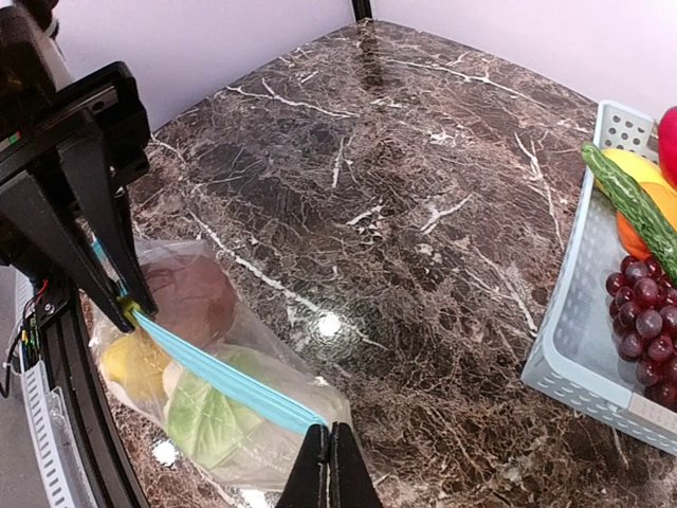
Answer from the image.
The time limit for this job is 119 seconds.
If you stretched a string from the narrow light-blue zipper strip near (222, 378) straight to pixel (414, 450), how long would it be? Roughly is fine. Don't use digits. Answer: Eighteen centimetres.
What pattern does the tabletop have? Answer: The tabletop has a dark brown marbled pattern with pale, irregular veins.
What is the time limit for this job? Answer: The time limit for this job is 119 seconds.
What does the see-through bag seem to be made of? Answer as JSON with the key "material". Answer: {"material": "plastic"}
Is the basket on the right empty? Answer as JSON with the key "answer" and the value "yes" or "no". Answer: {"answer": "no"}
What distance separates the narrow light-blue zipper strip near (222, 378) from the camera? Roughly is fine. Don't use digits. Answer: Eleven centimetres.
